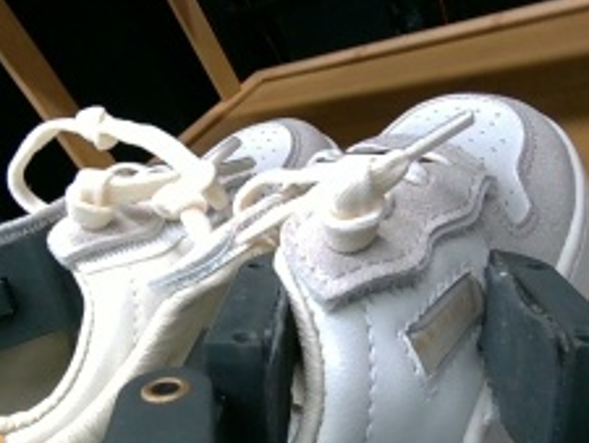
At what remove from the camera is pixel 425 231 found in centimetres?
9.5

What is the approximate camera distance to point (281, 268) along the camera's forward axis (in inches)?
3.68

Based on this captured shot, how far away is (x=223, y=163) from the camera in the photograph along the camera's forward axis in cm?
16.8

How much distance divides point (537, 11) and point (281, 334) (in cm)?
32.8

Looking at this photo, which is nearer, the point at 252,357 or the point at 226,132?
the point at 252,357

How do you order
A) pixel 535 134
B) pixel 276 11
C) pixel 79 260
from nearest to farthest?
pixel 79 260
pixel 535 134
pixel 276 11

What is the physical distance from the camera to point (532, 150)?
139 millimetres

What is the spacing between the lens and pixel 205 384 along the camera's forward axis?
70mm

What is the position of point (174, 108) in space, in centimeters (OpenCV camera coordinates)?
(-33.6, -31.6, 167.0)

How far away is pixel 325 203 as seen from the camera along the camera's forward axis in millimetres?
91

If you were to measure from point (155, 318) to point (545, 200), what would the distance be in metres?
0.089

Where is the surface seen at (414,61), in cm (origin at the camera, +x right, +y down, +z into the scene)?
(7.8, -10.2, 36.5)

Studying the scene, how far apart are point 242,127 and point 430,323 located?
12.91 inches

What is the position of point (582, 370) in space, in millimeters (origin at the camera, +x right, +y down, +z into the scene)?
(35, 18, 66)

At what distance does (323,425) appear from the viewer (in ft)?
0.261

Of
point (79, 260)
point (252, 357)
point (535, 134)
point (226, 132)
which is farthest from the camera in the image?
point (226, 132)

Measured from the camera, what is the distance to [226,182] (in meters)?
0.157

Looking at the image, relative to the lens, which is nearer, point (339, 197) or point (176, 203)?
point (339, 197)

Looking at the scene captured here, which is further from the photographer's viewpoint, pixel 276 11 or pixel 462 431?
pixel 276 11

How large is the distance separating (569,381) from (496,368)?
0.072ft

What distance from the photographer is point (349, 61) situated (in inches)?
16.32

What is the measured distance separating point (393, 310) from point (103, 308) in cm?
6.0

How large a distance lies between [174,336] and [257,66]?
1628 millimetres
